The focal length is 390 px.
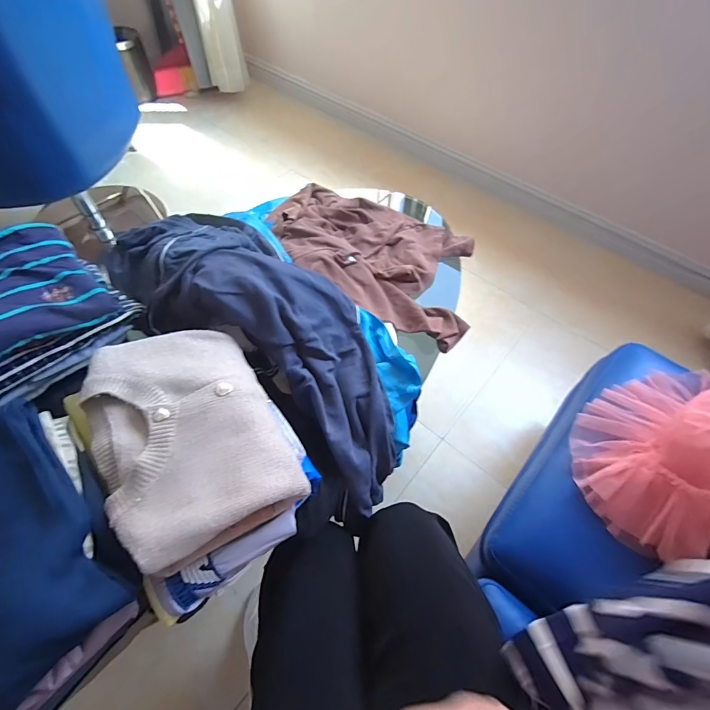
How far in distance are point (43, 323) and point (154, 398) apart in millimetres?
156

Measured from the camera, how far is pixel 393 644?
475mm

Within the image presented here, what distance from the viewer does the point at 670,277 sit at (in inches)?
54.82

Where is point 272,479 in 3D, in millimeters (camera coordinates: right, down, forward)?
(-85, 129, 399)

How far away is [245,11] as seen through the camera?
73.31 inches

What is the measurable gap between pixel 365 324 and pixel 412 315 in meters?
0.116

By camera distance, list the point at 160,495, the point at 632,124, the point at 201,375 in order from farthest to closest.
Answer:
the point at 632,124
the point at 201,375
the point at 160,495

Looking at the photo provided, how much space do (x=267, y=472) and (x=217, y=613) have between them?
618 millimetres

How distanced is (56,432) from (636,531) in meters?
0.728

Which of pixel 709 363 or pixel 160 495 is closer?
pixel 160 495

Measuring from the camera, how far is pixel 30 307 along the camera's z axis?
1.504 ft

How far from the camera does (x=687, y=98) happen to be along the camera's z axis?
1.377m

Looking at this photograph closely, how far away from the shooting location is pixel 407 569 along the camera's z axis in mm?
522

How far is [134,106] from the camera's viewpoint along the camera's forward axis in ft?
4.087

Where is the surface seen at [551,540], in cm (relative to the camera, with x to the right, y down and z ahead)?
(27.3, 25.7, 53.6)

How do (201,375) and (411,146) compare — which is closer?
(201,375)

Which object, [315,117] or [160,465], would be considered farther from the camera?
[315,117]

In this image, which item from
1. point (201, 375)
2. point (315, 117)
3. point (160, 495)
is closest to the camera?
point (160, 495)

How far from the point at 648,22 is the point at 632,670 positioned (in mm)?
1767

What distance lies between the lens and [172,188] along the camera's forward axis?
1.570m

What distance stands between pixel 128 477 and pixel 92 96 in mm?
1165

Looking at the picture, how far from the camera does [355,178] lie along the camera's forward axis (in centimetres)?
162.3

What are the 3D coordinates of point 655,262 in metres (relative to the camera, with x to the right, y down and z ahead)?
(1.097, -0.336, 1.406)
